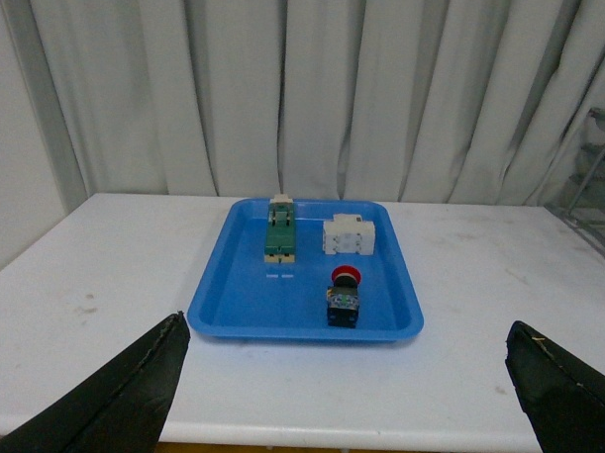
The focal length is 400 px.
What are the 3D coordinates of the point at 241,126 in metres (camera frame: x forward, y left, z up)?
(0.675, 0.104, 0.170)

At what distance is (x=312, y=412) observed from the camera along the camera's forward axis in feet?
1.190

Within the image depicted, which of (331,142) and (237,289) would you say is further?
(331,142)

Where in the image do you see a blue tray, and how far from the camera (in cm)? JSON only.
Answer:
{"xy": [232, 308], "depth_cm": 48.7}

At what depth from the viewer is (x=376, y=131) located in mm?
664

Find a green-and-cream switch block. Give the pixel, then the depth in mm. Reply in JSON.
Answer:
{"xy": [278, 235], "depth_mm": 579}

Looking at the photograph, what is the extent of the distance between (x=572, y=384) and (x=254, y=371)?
36.4 centimetres

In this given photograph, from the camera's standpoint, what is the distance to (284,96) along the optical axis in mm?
649

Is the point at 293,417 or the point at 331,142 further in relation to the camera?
the point at 331,142

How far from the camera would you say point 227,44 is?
601 mm

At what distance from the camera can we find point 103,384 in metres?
0.072

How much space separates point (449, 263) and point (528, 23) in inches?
14.48

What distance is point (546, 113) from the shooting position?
0.633 meters

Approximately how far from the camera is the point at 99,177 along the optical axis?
2.445 feet

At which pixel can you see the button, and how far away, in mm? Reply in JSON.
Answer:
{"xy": [345, 297], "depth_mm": 456}

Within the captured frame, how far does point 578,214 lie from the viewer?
68.2cm

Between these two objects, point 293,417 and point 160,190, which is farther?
point 160,190

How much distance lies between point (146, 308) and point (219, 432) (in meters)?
0.204

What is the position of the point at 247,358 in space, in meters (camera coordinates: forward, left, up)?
(0.421, 0.059, -0.142)

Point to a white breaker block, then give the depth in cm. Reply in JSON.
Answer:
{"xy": [346, 235], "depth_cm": 57.8}

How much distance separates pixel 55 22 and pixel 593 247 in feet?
2.942
